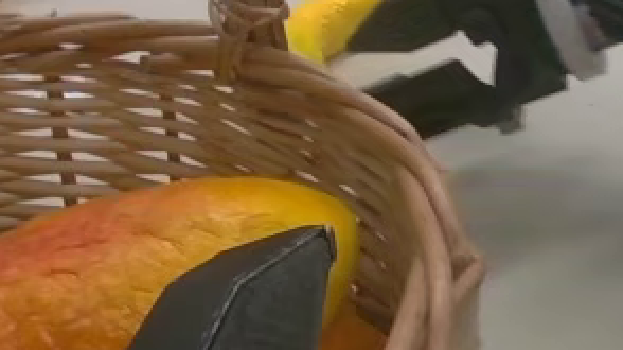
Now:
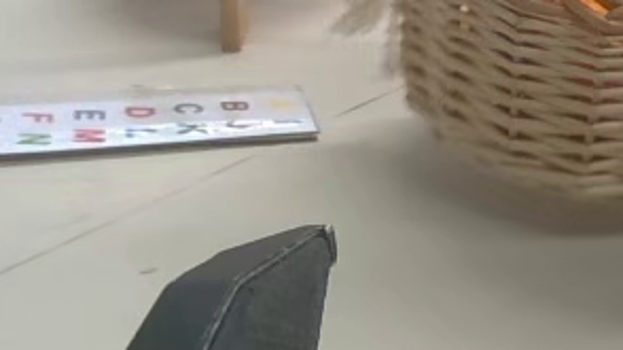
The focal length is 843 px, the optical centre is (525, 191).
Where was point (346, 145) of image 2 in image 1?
hidden
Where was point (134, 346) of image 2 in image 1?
on the gripper
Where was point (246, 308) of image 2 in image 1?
on the gripper
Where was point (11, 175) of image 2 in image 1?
out of view
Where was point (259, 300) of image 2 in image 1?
on the gripper
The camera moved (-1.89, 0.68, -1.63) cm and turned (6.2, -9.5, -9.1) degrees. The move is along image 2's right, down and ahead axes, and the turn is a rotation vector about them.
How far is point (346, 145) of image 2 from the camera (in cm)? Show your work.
Same point in image 1: hidden, so can't triangulate
Estimated depth ≈ 44.0 cm
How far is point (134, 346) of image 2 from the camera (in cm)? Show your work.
Same point in image 1: it moves with the camera, so can't triangulate
Estimated depth ≈ 6.8 cm
